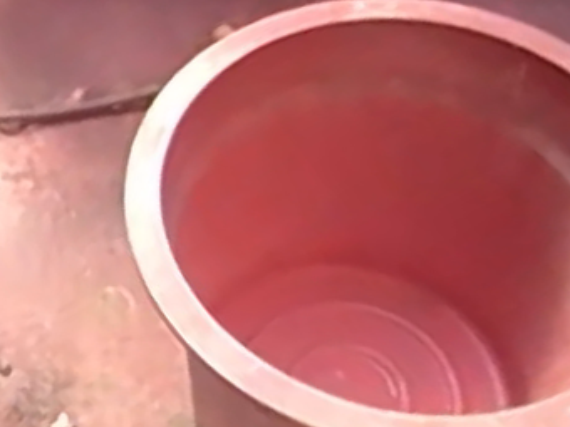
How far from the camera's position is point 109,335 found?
2.430 ft

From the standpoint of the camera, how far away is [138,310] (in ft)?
2.473

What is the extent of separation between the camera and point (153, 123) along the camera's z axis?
22.34 inches

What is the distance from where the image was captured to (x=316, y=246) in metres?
0.740

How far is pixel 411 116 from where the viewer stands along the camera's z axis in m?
0.675

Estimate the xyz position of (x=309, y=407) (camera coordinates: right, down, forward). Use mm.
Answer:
(10, 85, 474)

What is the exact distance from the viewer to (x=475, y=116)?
2.164 feet

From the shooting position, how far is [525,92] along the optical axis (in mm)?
637

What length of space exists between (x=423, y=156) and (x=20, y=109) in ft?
1.136

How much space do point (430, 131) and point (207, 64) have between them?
0.490 feet

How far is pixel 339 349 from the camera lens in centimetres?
74.7

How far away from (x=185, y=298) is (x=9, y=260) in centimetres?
30.6

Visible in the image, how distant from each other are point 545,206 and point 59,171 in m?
0.363

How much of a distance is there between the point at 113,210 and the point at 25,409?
17.7cm

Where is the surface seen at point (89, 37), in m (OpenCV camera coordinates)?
(-0.171, -0.155, 0.941)

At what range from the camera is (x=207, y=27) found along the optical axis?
0.943 metres

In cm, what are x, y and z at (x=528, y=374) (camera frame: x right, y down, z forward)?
(15.0, 10.1, 69.9)
